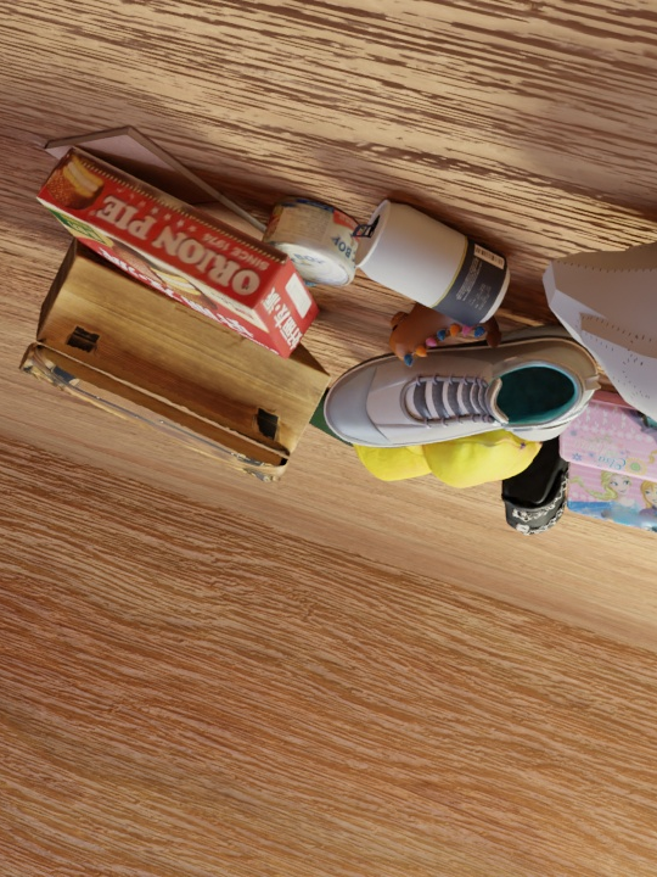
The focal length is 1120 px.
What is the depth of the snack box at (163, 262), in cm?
98.7
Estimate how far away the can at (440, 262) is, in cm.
88.9
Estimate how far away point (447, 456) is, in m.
1.145
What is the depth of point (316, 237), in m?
0.945
